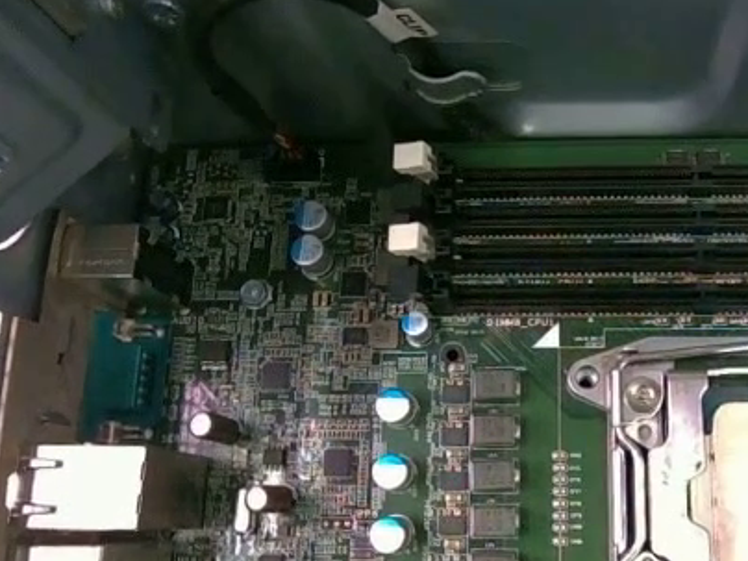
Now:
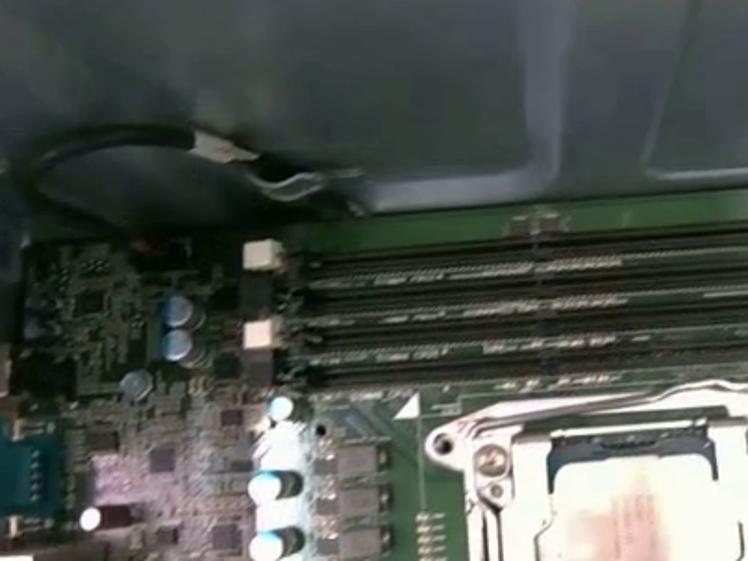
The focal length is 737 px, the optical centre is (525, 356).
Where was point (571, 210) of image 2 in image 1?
[731, 145]
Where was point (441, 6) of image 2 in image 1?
out of view
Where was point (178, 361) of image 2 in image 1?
[305, 270]
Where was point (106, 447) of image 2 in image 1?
[216, 358]
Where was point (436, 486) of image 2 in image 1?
[574, 422]
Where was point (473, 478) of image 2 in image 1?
[619, 414]
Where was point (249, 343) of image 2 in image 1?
[393, 245]
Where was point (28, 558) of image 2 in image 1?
[141, 449]
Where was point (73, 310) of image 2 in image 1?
[194, 214]
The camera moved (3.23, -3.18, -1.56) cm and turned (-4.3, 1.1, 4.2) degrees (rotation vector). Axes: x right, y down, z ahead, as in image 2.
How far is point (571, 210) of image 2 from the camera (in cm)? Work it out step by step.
In image 1: (731, 145)
Lens distortion: small
Without the rotation = (731, 145) rotated by (4.3, -1.1, -4.2) degrees = (703, 71)
Shift in y = 71 − 210 = -139 px
Pixels from centre = 71 − 356 = -285 px
Depth = (focal length × move down − pixels from centre × move ahead) ÷ shift = (737 × (-3.18) − (-285) × (-1.56)) ÷ (-139) = (-2343.66 − 444.6) ÷ (-139) = -2788.26 ÷ (-139) = 20.1 cm
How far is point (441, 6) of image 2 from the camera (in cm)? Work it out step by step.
In image 1: out of view, so can't triangulate
Depth ≈ 11.7 cm
